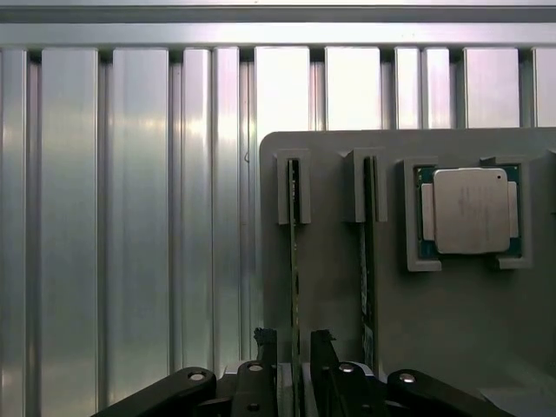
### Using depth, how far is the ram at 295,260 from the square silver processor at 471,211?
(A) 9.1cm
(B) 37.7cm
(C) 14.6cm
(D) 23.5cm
A

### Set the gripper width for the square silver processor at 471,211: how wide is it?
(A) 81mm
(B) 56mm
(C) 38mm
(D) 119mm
C

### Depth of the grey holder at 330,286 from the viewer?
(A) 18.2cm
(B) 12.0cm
A

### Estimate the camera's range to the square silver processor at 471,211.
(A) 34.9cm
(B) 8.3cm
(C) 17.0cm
C

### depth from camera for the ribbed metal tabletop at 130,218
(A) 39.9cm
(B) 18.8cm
B

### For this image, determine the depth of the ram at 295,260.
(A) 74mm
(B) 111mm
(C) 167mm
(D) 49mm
C

